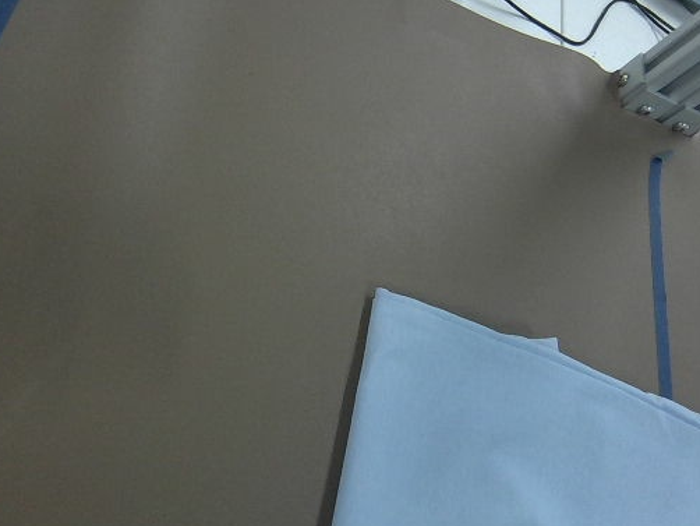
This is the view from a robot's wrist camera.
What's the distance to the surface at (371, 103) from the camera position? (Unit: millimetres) 368 millimetres
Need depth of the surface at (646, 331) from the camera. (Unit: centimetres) 39.0 centimetres
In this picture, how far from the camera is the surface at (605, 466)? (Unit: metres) 0.345 metres
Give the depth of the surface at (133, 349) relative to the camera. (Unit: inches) 10.7 inches
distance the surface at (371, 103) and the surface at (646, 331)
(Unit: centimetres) 21.1 centimetres
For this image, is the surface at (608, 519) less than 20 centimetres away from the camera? No
